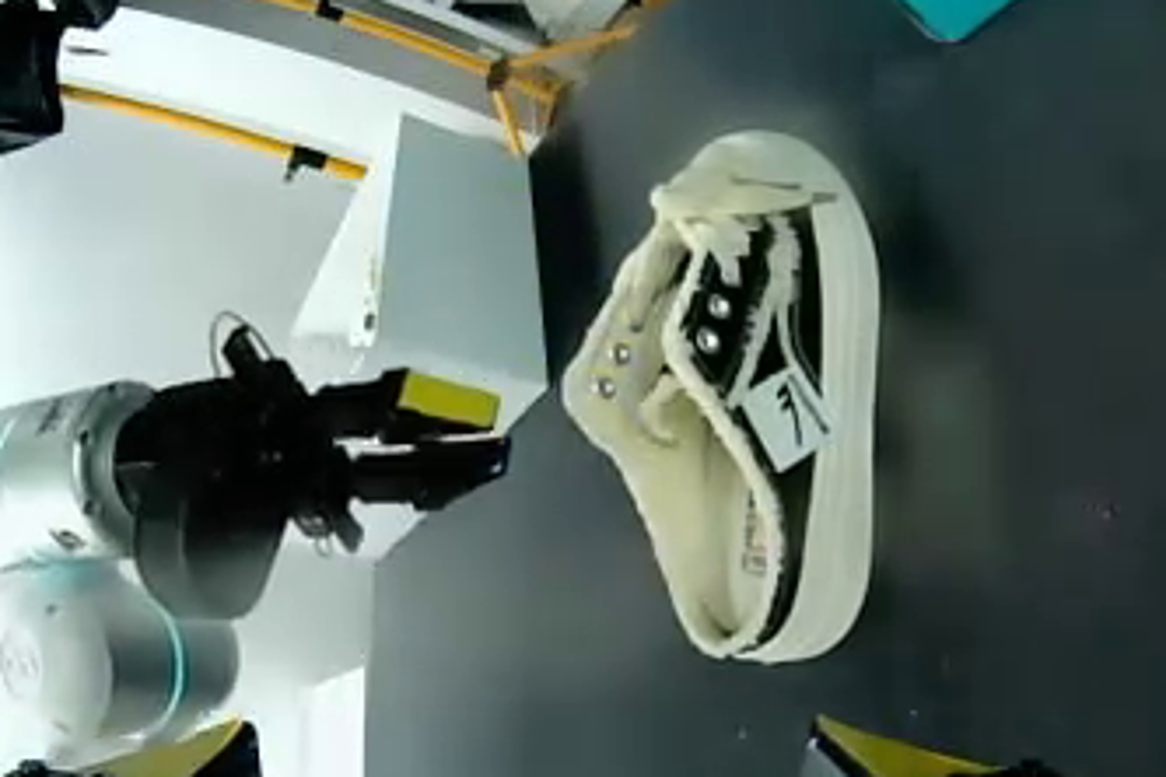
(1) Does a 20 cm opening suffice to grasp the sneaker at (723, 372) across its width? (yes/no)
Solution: yes
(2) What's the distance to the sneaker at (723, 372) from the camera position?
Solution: Approximately 27.0 cm.
